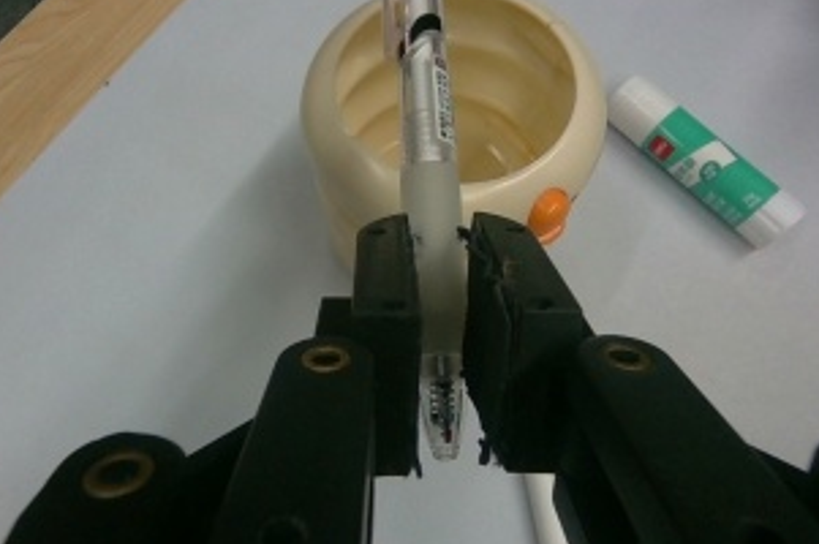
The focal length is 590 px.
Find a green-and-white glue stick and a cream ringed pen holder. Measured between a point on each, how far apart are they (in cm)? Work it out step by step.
Green-and-white glue stick: pixel (733, 189), depth ≈ 25.9 cm
Cream ringed pen holder: pixel (521, 69), depth ≈ 22.9 cm
Offset across the image ≈ 11.0 cm
Depth offset = 25.9 - 22.9 = 3.0 cm
Straight-line distance = √(offset across the image² + depth offset²) = √(11.0² + 3.0²) = 11.4 cm
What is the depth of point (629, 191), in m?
0.283
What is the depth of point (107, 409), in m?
0.252
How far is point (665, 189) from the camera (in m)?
0.283
